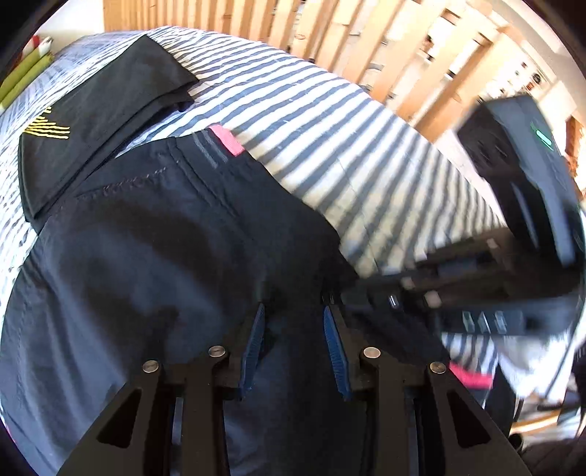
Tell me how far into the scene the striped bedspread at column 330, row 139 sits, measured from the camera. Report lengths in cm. That's 23.2 cm.
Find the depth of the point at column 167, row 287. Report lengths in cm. Approximately 13.6 cm.
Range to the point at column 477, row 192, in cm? 28.9 cm, roughly.
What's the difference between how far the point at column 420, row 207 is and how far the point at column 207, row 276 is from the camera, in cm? Looks like 8.4 cm.
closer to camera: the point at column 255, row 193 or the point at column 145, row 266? The point at column 145, row 266 is closer to the camera.
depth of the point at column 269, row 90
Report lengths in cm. Its depth is about 24.8 cm.
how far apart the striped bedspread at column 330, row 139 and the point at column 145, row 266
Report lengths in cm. About 22.1 cm.
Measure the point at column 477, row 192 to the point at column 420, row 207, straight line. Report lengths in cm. Somewhere around 19.1 cm.
